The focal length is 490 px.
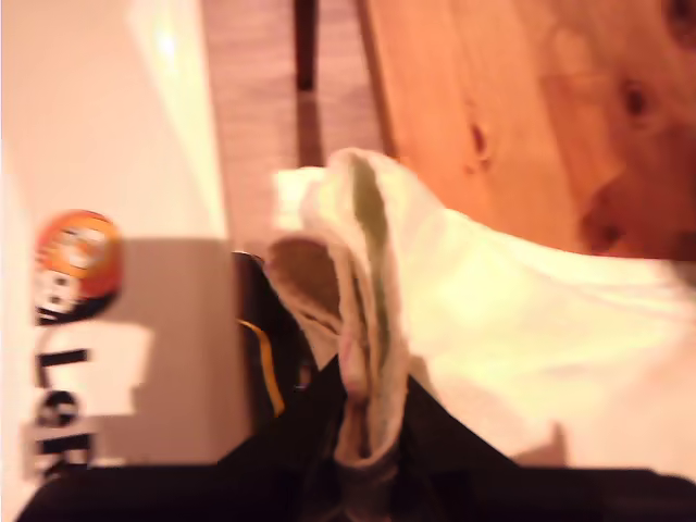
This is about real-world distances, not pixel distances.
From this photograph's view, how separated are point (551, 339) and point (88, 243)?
0.203 meters

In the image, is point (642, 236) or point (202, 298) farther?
point (642, 236)

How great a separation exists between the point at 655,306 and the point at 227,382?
19.9cm

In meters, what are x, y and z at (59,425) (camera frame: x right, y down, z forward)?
(-0.114, 0.064, 0.193)

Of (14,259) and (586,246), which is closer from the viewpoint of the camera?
(14,259)

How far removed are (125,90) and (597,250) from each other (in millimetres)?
245

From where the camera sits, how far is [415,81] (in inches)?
10.65

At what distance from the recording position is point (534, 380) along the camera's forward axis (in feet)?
0.686

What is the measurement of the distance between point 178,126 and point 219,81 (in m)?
0.043

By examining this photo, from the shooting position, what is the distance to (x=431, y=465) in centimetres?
7.7

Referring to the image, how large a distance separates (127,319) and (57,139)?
9.1 cm

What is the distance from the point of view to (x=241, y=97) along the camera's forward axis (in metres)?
0.259

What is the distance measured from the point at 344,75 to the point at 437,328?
15.2 cm

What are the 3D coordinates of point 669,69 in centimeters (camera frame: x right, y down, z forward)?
(18.5, -11.3, 29.2)

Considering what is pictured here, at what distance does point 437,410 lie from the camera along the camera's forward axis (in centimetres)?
9.7

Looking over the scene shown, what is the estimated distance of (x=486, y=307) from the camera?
208 millimetres

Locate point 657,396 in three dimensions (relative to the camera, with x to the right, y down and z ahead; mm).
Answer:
(138, 62, 226)

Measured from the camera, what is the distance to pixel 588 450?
0.214 meters

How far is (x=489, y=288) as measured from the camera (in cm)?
21.1

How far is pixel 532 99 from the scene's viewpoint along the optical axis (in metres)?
0.275

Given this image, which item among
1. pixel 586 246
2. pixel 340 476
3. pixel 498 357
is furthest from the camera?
pixel 586 246

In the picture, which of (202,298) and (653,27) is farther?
(653,27)

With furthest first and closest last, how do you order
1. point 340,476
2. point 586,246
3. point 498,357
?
point 586,246, point 498,357, point 340,476
